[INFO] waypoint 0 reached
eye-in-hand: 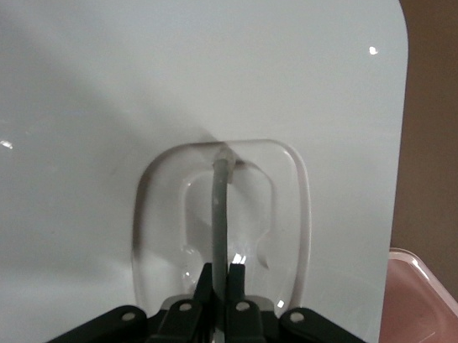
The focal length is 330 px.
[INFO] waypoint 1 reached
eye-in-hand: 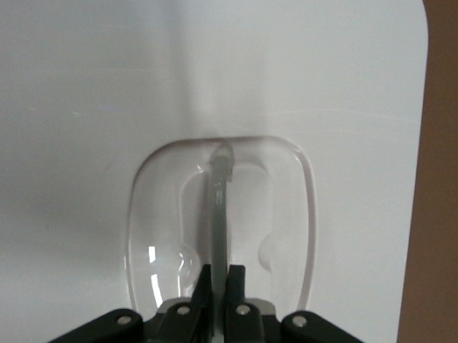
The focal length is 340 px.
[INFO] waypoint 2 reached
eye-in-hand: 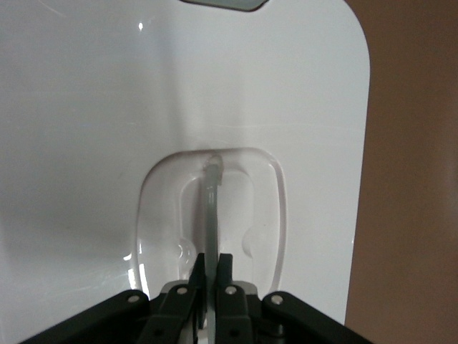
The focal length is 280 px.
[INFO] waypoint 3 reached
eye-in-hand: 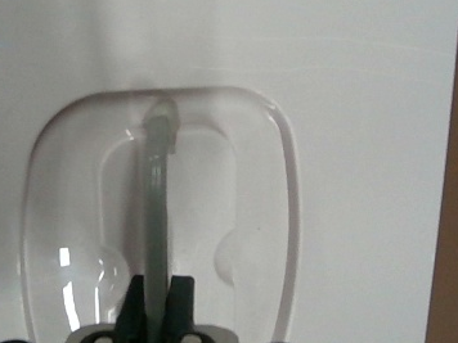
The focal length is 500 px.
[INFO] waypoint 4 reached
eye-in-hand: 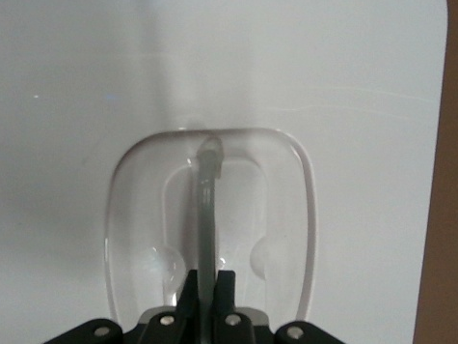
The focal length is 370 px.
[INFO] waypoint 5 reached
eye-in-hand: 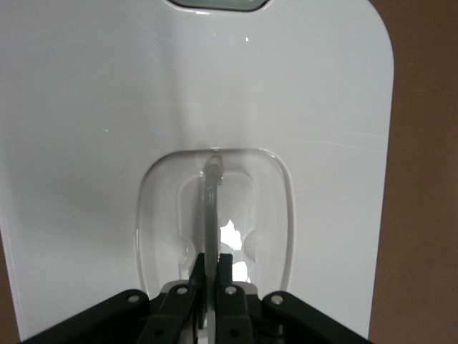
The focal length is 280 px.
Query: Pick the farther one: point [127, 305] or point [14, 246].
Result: Point [14, 246]
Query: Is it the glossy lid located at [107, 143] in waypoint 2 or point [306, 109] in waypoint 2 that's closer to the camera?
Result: The glossy lid located at [107, 143] in waypoint 2
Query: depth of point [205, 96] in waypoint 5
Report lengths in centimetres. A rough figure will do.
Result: Around 18 cm
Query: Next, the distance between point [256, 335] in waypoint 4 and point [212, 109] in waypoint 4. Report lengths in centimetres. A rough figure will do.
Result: Around 10 cm
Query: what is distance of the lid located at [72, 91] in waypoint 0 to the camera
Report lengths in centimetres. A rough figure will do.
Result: Around 15 cm
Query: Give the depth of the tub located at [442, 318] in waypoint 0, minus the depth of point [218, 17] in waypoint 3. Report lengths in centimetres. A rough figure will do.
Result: 26 cm
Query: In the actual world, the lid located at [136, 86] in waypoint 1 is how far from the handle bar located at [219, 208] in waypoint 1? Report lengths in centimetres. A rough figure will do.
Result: Around 8 cm
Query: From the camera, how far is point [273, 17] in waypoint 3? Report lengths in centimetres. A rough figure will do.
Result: Around 19 cm
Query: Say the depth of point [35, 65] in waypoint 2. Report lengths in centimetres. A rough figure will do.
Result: Around 15 cm
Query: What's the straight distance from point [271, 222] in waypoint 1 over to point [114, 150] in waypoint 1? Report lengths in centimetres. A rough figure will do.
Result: Around 11 cm
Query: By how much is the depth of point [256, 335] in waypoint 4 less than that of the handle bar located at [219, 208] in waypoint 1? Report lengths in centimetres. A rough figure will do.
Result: 7 cm
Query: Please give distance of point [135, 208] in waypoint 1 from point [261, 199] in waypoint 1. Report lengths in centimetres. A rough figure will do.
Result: Around 8 cm
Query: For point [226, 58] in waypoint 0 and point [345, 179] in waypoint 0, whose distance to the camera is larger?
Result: Point [345, 179] in waypoint 0
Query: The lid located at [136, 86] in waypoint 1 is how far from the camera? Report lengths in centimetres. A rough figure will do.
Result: Around 19 cm
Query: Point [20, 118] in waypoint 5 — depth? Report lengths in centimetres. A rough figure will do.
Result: Around 18 cm
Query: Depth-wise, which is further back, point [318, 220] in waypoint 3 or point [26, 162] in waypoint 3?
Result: Point [318, 220] in waypoint 3
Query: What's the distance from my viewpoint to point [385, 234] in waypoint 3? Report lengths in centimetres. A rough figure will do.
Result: Around 24 cm
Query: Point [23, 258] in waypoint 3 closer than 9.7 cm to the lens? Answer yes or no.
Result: No
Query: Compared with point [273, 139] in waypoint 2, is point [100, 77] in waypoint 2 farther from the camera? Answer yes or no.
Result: No
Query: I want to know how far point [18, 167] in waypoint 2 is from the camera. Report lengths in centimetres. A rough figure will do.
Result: Around 16 cm
